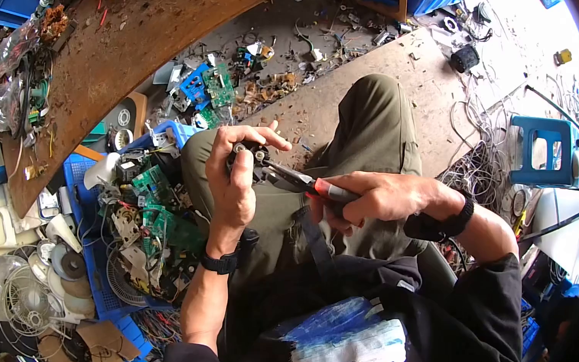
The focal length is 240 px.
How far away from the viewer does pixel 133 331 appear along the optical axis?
1102 mm

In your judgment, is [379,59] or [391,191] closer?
[391,191]

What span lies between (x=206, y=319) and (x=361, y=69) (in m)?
1.006

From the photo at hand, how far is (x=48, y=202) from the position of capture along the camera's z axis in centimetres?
69.6

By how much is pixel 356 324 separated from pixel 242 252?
0.224 meters

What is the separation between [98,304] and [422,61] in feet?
6.266

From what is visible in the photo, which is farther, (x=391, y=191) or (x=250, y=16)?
(x=250, y=16)

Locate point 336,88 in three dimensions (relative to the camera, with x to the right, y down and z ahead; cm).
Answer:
(20.5, -37.1, 90.1)

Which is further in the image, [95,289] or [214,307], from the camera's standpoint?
[95,289]

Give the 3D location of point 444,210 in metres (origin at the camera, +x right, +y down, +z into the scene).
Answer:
(0.188, 0.036, 0.235)

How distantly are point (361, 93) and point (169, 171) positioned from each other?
21.79 inches

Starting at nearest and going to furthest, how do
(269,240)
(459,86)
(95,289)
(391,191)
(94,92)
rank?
(391,191) < (94,92) < (269,240) < (95,289) < (459,86)

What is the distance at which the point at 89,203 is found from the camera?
0.826m

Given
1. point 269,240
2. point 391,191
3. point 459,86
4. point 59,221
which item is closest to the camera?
point 391,191

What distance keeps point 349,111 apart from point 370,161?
14.3 cm

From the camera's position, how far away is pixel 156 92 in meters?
0.974

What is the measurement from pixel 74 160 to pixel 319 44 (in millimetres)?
1331

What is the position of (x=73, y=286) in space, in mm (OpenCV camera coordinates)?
(-1009, 552, 688)

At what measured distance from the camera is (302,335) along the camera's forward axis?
326 mm

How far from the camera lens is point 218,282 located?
0.318 meters

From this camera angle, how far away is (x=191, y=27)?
244 mm

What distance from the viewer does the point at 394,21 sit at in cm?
86.0

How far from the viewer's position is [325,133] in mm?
921
